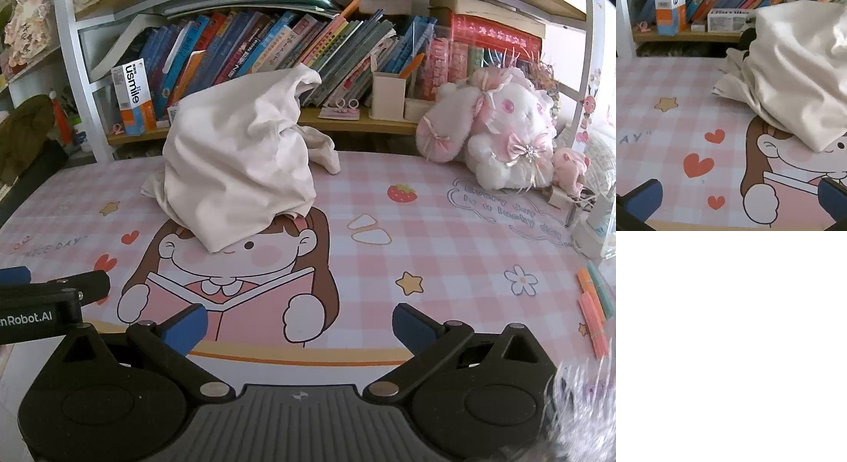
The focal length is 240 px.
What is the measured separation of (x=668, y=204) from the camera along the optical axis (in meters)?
0.209

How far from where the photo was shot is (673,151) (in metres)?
0.263

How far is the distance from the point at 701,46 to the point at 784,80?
1.018 ft

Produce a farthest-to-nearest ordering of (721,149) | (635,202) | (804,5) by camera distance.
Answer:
(804,5) → (721,149) → (635,202)

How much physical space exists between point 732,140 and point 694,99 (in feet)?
0.326

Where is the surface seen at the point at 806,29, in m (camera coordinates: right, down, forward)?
(0.104, -0.122, 0.308)

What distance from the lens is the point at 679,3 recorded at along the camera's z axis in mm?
430

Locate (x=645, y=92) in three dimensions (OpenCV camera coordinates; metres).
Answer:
(-0.134, -0.036, 0.358)

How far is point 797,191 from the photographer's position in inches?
8.65

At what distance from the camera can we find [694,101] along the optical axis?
337 mm

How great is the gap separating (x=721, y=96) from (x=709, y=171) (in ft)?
0.438

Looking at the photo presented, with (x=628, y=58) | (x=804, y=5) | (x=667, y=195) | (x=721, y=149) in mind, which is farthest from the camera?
(x=628, y=58)

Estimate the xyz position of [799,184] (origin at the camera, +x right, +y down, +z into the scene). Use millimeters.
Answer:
(68, 69, 226)

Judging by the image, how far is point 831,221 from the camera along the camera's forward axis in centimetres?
19.0

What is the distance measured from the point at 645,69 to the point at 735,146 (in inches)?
10.02

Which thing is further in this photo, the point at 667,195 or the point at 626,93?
the point at 626,93

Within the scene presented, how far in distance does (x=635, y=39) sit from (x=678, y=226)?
16.34 inches

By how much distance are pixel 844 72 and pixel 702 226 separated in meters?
0.237

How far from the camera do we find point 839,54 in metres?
0.284

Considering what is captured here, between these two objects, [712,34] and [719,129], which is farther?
[712,34]

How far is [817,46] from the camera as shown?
29.2 cm

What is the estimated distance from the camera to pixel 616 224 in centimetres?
6.7

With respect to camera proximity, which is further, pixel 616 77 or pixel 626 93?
pixel 616 77
